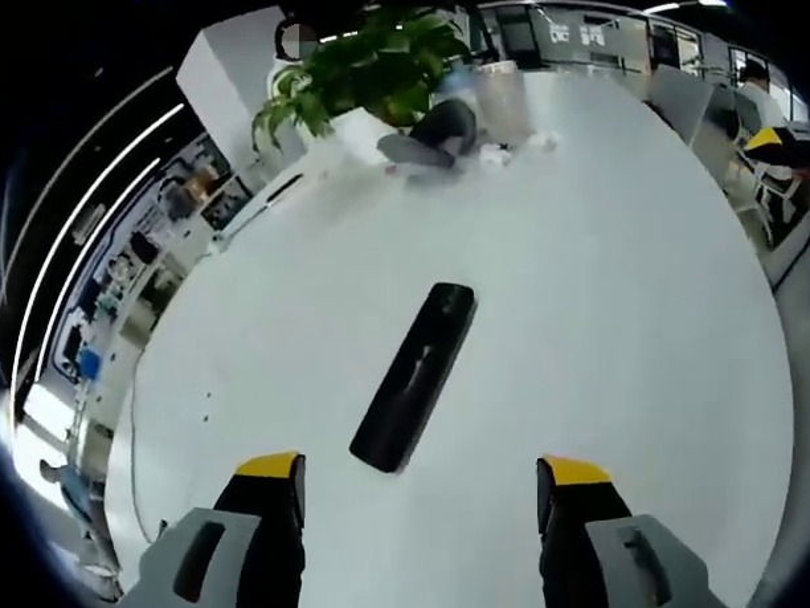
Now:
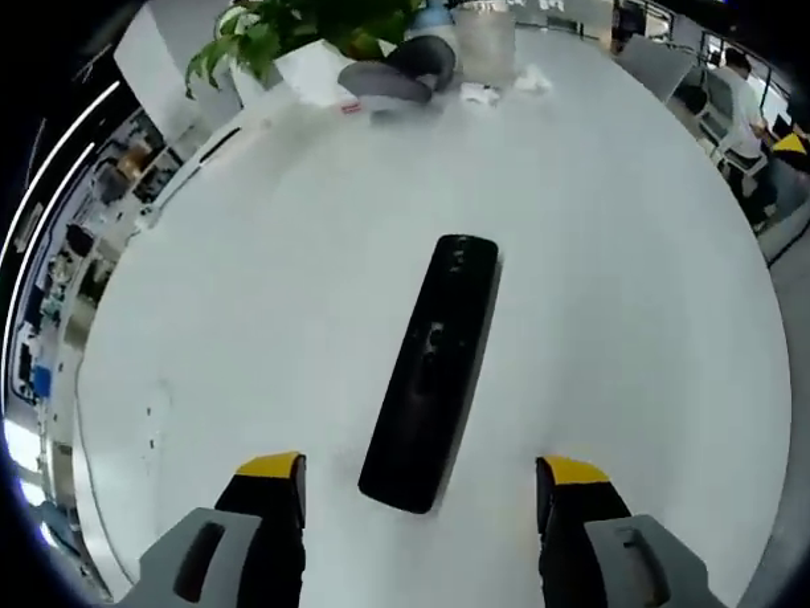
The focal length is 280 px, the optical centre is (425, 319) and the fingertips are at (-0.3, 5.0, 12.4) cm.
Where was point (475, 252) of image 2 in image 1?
[458, 296]
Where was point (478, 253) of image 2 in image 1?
[460, 297]
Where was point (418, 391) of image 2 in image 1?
[409, 390]
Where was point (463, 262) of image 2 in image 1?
[452, 305]
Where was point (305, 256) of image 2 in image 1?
[343, 291]
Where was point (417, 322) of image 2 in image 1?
[408, 348]
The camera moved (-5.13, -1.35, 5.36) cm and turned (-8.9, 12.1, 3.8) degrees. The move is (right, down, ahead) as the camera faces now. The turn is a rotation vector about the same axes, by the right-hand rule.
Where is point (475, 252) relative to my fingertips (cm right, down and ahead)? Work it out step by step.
Same point in image 1: (458, 296)
Lens distortion: small
With the camera's turn undone = (458, 296) rotated by (8.9, -12.1, -3.8) degrees = (396, 251)
Parallax in x = 396 − 475 = -79 px
Pixels from centre = 396 − 425 = -29 px
Depth = (focal length × move right − pixels from centre × move ahead) ÷ parallax = (280 × (-5.13) − (-29) × 5.36) ÷ (-79) = (-1436.4 − (-155.44)) ÷ (-79) = -1280.96 ÷ (-79) = 16.2 cm
Right of the camera ≈ 3.0 cm
Down from the camera ≈ -4.0 cm
From the fingertips = (right, down, depth) − fingertips = (3.0, -4.0, 16.2) − (-0.3, 5.0, 12.4) = (3.3, -9.0, 3.8) cm
Between the fingers? no
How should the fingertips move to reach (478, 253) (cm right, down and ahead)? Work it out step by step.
Same point in image 1: (460, 297)
Lens distortion: small
With the camera's turn undone = (460, 297) rotated by (8.9, -12.1, -3.8) degrees = (398, 252)
Parallax in x = 398 − 478 = -80 px
Pixels from centre = 398 − 425 = -27 px
Depth = (focal length × move right − pixels from centre × move ahead) ÷ parallax = (280 × (-5.13) − (-27) × 5.36) ÷ (-80) = (-1436.4 − (-144.72)) ÷ (-80) = -1291.68 ÷ (-80) = 16.1 cm
Right of the camera ≈ 3.2 cm
Down from the camera ≈ -3.9 cm
From the fingertips = (right, down, depth) − fingertips = (3.2, -3.9, 16.1) − (-0.3, 5.0, 12.4) = (3.5, -8.9, 3.7) cm
Between the fingers? no
